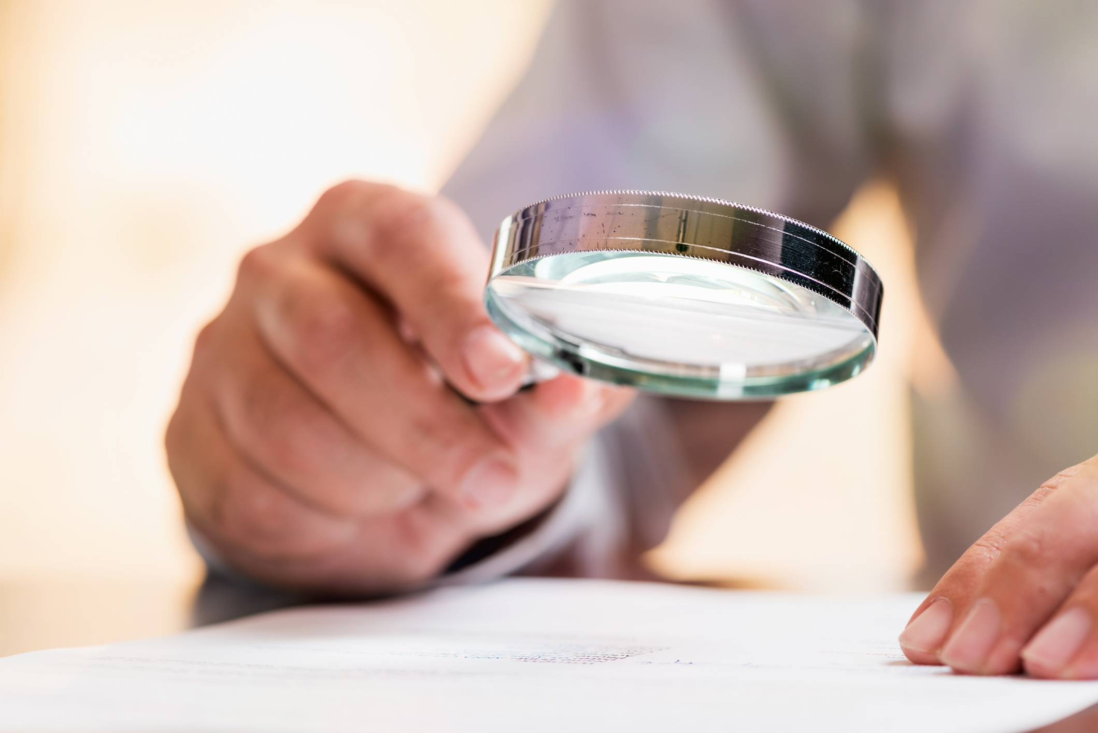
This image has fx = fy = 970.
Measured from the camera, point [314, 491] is 29.6 centimeters away.
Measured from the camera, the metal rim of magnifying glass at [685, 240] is 18.0 centimeters away.
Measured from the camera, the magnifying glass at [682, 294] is 20.5 centimeters away.
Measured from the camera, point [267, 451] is 29.3 centimeters away.
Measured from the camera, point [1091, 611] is 16.7 centimeters away.
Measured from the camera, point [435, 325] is 25.3 centimeters away.
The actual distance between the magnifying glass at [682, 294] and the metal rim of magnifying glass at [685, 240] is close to 2.7 centimeters.
